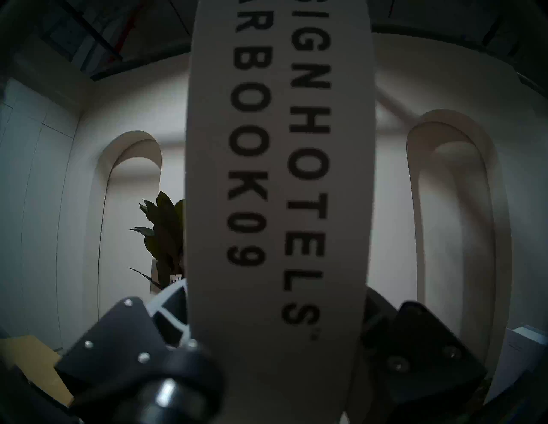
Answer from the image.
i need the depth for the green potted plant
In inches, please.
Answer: The z-distance from the camera to the green potted plant is 45.2 inches.
